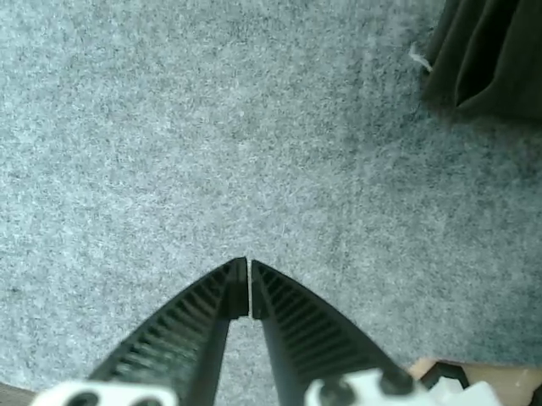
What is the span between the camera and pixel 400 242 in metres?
0.207

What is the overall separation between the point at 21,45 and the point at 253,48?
0.150 m

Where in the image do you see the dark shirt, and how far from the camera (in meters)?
[491, 58], 0.176 meters

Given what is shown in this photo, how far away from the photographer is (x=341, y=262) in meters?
0.216

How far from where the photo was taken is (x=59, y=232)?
0.255 metres

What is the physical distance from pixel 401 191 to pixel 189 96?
0.130m

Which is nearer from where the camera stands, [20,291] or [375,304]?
[375,304]

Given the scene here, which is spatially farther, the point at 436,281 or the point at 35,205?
the point at 35,205

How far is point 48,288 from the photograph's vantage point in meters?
0.265

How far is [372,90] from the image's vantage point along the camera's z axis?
0.198 metres

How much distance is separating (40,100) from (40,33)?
40 millimetres

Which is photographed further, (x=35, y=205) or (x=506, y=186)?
(x=35, y=205)

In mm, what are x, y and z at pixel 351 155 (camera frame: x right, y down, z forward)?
(44, -26, 206)

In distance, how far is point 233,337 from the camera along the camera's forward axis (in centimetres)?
24.0

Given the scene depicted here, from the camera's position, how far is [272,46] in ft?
0.672

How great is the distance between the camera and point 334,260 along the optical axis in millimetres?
217

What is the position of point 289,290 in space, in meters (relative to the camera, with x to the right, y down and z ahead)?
(0.006, 0.026, 0.116)

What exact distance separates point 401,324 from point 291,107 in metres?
0.133
